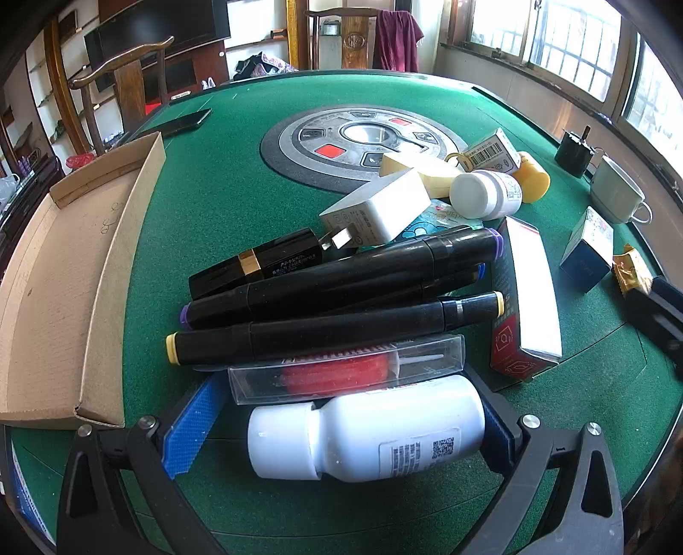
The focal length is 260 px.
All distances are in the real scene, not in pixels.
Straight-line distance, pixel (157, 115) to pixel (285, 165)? Roughly 488 millimetres
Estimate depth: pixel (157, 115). Roughly 385 millimetres
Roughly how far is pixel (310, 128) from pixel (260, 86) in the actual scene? Roughly 311 millimetres
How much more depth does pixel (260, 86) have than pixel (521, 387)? Roughly 301 millimetres
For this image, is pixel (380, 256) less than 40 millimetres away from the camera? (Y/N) N
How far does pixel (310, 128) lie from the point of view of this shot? Roughly 253 millimetres
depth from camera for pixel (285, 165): Roughly 207 millimetres
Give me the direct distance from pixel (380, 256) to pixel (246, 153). Roughly 207 millimetres
